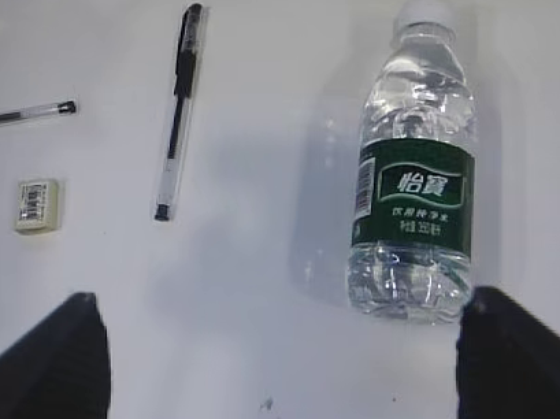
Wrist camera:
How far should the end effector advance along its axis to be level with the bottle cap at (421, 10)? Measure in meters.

0.275 meters

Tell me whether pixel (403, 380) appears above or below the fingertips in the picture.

below

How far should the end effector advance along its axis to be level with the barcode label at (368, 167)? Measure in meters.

0.209 meters

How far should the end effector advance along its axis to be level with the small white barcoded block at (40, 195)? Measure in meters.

0.275 meters

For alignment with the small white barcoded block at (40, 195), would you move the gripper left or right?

left

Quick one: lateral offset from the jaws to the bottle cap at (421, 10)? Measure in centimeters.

8.5 centimeters right

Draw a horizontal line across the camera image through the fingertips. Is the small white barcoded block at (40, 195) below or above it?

above

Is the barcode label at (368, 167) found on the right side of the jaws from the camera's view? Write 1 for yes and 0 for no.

1

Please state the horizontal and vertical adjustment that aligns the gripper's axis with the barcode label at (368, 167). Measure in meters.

0.050 meters right; 0.067 meters down

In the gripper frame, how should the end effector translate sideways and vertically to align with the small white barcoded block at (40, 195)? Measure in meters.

0.141 meters left; 0.113 meters down

